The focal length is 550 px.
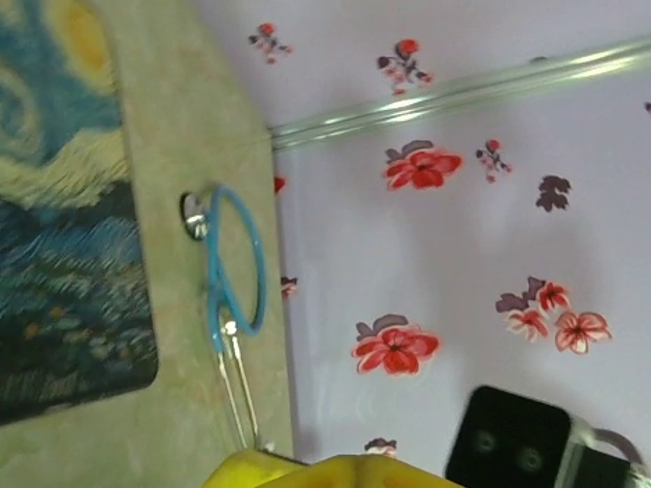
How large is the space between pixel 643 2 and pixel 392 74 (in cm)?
34.2

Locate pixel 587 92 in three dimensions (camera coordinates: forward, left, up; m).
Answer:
(0.795, -0.385, 0.222)

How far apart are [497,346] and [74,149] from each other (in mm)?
604

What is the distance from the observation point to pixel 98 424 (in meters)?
0.328

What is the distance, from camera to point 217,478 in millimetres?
149

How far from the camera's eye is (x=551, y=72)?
80.4 cm

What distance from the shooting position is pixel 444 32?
739 millimetres

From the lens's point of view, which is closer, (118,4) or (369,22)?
(118,4)

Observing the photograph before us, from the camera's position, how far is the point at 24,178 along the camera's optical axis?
19.4 cm

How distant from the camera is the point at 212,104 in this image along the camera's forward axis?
0.632 metres

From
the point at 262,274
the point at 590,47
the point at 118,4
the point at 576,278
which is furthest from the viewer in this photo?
the point at 590,47

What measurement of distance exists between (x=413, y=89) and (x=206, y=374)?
1.810 feet

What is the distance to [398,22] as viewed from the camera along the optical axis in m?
0.717

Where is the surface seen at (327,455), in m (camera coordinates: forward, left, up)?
(0.707, -0.003, -0.280)

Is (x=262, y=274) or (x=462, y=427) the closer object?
(x=462, y=427)

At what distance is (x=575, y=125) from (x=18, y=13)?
748mm

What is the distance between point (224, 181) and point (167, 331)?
0.769ft

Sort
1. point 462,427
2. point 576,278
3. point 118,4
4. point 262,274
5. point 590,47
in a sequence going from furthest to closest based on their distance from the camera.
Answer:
point 590,47 > point 576,278 > point 262,274 > point 118,4 > point 462,427

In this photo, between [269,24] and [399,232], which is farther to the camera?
[399,232]

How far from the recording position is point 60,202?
21.0cm

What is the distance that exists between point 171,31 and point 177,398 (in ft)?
1.190

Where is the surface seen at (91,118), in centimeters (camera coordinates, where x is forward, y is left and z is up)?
(24.1, 10.0, 5.3)

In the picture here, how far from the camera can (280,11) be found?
68.3 centimetres
